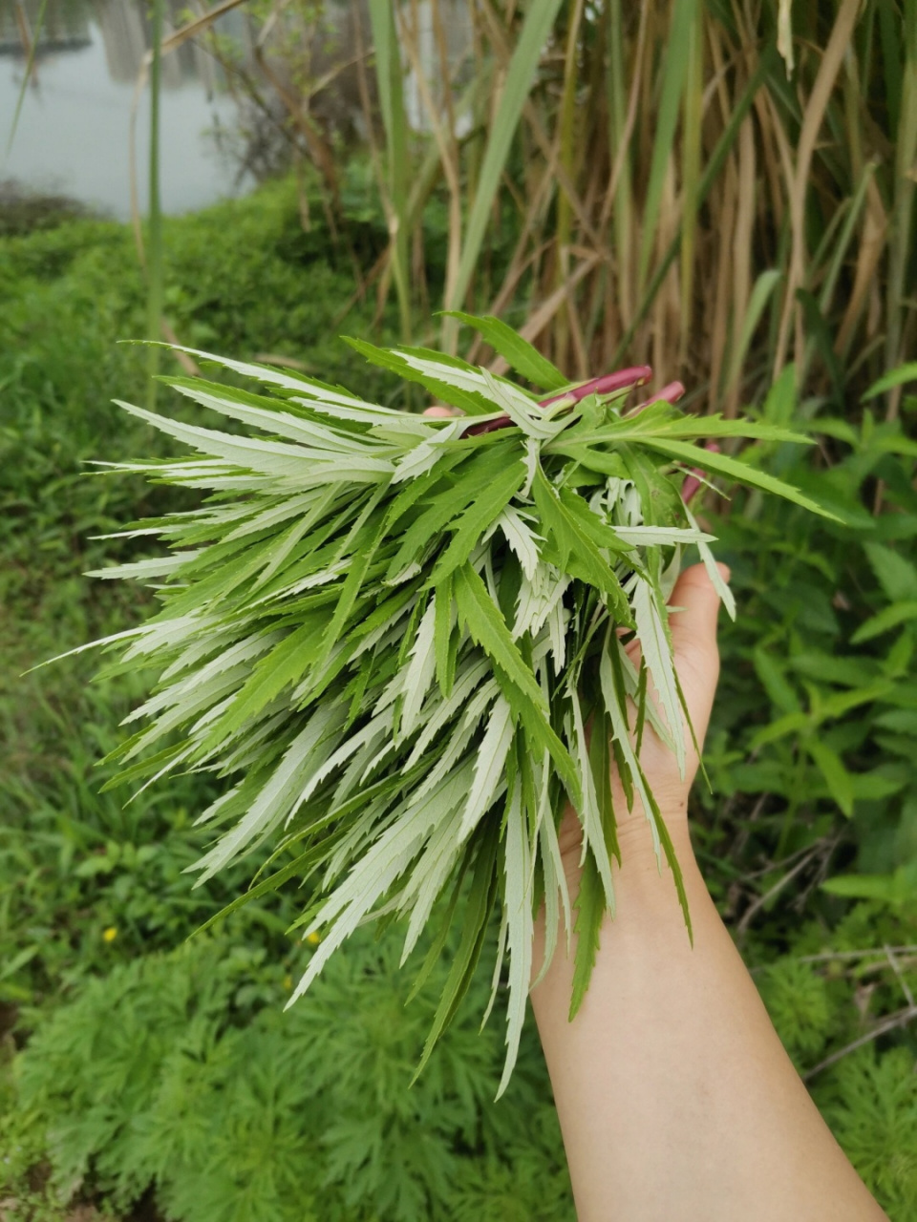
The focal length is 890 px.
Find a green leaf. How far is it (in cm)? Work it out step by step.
Location: (467, 939)
Edge pixels: (414, 1082), (497, 825)
Span in the image = √((497 - 414)² + (1082 - 825)²) = 270 px
Physical span ≈ 9.9 cm
Distance = focal length · physical span / span in the image = 890 · 9.9 / 270 = 32.6 cm
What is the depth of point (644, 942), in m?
0.376
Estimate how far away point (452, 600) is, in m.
0.293
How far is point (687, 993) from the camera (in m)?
0.364
